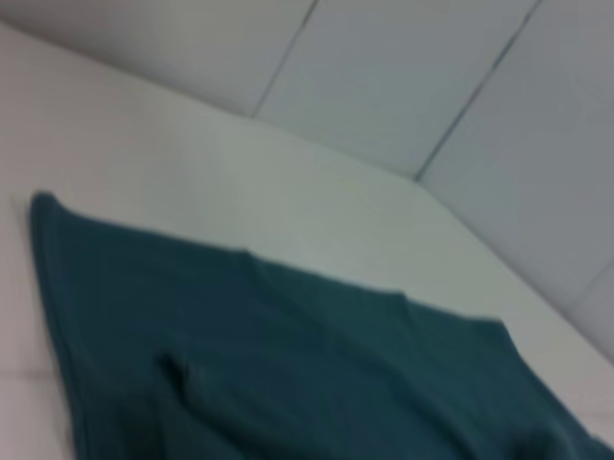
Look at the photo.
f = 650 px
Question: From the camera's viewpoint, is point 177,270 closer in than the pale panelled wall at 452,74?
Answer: yes

